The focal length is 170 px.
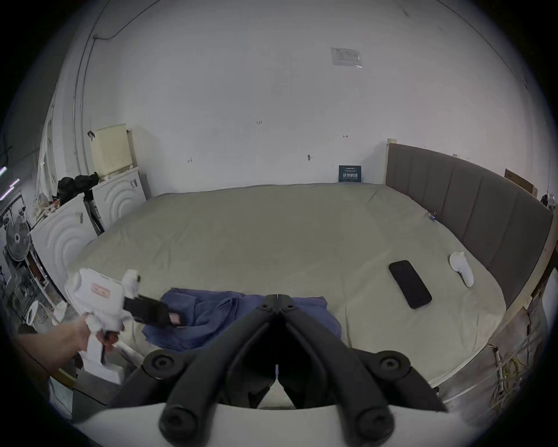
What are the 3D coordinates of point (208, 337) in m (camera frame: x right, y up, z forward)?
(-0.130, -0.210, 0.242)

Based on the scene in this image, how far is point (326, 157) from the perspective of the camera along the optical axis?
3.690ft

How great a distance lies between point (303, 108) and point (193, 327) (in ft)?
4.202

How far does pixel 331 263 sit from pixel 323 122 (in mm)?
1014

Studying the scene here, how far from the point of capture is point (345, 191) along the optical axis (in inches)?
36.21

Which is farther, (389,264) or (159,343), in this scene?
(389,264)

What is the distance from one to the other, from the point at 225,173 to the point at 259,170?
0.923 ft

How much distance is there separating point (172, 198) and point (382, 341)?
4.884 feet

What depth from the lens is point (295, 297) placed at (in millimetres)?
356

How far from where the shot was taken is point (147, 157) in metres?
1.227

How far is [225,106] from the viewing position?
995 millimetres

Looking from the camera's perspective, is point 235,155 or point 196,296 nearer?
point 196,296

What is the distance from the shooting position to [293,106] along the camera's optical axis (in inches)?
38.15

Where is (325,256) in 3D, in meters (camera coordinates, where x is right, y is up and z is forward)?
(0.135, -0.095, 0.464)

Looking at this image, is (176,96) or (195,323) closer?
(195,323)

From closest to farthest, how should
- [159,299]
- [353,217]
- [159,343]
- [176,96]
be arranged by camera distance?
[159,343] < [159,299] < [353,217] < [176,96]

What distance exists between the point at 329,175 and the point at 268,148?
50.1cm

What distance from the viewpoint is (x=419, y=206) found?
0.614 meters

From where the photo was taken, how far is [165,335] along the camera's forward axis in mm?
222

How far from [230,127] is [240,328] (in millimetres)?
1318

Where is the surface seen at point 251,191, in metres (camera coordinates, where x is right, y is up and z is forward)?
(-0.183, 0.212, 1.076)

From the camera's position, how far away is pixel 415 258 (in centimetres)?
38.5

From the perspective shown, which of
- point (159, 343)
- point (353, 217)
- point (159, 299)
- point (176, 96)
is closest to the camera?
point (159, 343)
